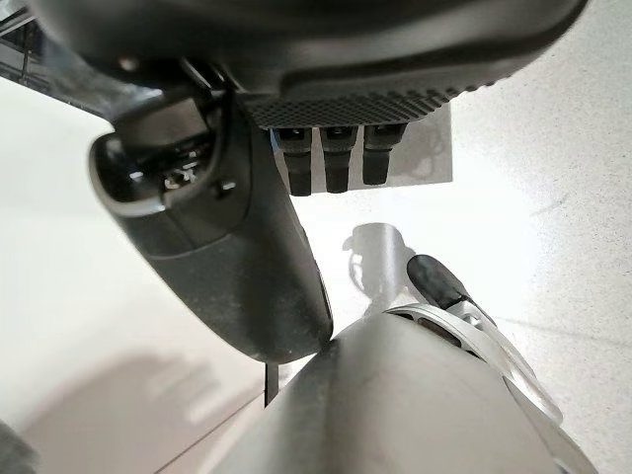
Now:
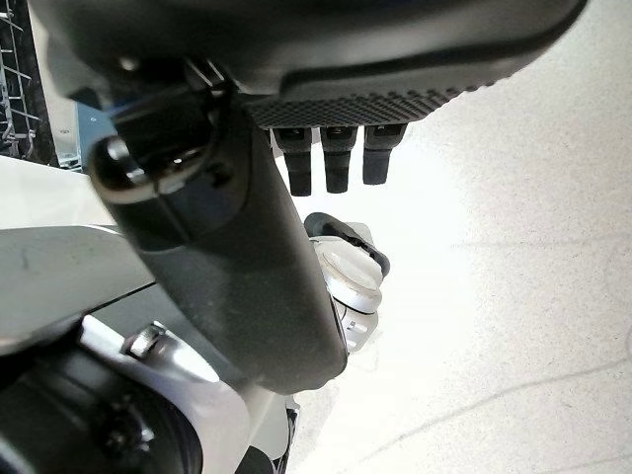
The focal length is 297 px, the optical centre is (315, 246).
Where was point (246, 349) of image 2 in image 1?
on the gripper
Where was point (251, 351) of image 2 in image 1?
on the gripper
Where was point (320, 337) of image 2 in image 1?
on the gripper
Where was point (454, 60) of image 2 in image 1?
on the gripper
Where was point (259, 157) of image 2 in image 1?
on the gripper
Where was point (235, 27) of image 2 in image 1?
on the gripper
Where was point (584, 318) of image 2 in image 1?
out of view
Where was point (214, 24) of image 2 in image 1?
on the gripper
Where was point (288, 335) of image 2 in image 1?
on the gripper
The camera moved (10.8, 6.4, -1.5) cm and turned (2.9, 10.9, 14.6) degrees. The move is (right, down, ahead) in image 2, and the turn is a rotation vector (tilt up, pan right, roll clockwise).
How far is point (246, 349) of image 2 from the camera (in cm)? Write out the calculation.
Match in image 1: it moves with the camera, so can't triangulate
Depth by eye ≈ 10.1 cm
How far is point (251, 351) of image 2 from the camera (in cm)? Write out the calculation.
Match in image 1: it moves with the camera, so can't triangulate
Depth by eye ≈ 10.3 cm
